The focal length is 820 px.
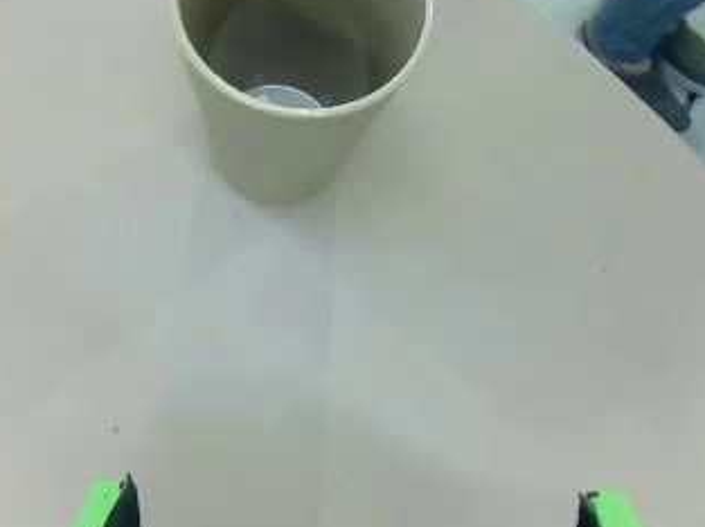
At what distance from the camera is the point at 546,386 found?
0.41 metres

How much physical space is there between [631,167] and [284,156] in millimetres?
230

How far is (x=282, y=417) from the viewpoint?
389mm

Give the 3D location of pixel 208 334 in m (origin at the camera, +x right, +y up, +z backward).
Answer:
(-0.070, -0.035, -0.390)

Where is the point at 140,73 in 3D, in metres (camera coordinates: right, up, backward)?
(-0.110, 0.099, -0.405)

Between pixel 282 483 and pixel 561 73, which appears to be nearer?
pixel 282 483

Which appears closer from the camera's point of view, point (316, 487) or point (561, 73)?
point (316, 487)

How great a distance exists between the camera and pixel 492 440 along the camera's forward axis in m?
0.40

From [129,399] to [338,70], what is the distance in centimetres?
18.9

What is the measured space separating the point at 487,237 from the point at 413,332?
0.06 meters

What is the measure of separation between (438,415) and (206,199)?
159 mm

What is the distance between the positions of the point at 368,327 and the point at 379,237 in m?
0.05

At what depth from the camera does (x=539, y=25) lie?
445 millimetres

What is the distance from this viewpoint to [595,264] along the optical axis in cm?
42.6

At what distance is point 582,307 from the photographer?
421mm

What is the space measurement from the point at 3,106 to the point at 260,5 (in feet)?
0.52

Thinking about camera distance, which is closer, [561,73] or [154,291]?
[154,291]

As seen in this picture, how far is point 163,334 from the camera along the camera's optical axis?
38.6 cm

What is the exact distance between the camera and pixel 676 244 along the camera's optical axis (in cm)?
43.6

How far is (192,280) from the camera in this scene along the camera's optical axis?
393mm

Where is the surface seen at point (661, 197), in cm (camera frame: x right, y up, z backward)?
(17.7, 3.7, -43.9)
